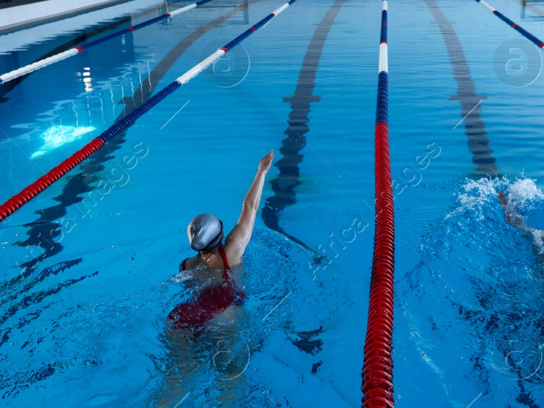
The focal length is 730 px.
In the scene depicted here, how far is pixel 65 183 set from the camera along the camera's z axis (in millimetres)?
4900

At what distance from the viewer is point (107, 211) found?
441cm

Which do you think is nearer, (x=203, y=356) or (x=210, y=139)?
(x=203, y=356)

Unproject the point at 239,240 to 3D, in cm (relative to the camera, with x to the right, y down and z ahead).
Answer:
(-13, 15, 305)

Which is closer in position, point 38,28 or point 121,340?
point 121,340

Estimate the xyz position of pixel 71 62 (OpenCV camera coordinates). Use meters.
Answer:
(-2.33, -1.67, 9.06)

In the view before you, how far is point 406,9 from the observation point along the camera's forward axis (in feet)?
43.6

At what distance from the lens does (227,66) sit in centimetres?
845

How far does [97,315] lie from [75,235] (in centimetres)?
95

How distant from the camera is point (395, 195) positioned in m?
4.22

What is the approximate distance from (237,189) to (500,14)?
8768 millimetres

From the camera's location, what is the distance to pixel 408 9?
43.2 feet

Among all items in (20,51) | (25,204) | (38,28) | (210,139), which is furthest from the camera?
(38,28)

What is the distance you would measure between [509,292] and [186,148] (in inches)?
120

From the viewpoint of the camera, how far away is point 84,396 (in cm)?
275

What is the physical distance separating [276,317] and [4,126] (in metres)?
4.13

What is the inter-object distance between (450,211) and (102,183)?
89.4 inches

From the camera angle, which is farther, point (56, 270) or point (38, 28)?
point (38, 28)

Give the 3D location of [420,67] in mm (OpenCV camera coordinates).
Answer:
(1605, -1470, 7763)

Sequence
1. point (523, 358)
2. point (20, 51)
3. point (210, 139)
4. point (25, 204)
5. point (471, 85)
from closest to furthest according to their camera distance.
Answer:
1. point (523, 358)
2. point (25, 204)
3. point (210, 139)
4. point (471, 85)
5. point (20, 51)

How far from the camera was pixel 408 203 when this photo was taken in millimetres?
4120

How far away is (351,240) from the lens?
12.5 feet

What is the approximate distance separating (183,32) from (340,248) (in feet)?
26.6
